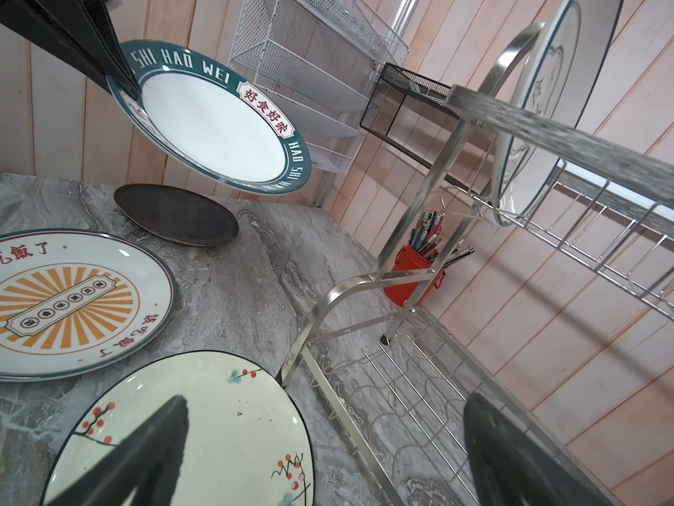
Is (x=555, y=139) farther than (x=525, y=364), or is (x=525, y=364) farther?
(x=525, y=364)

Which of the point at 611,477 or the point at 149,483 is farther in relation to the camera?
the point at 611,477

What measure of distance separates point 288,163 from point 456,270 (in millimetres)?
488

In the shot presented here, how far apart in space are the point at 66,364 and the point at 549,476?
1.116 ft

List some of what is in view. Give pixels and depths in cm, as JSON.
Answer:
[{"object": "black plate", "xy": [176, 219], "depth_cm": 47.8}]

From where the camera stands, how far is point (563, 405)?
542 millimetres

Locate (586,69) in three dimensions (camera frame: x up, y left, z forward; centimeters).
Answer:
(16.4, -23.7, 27.9)

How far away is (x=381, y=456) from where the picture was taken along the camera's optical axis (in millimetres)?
334

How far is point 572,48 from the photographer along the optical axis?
0.797ft

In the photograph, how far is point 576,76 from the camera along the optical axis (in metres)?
0.28

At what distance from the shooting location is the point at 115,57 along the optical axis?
0.690ft

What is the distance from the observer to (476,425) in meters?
0.09

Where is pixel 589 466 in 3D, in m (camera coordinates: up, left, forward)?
(-0.345, -0.436, 0.519)

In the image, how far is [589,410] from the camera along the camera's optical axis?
0.52 m

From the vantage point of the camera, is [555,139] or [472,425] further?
[555,139]

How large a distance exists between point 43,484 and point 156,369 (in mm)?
96

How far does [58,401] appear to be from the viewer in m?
0.23

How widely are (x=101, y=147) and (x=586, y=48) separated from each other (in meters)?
0.71
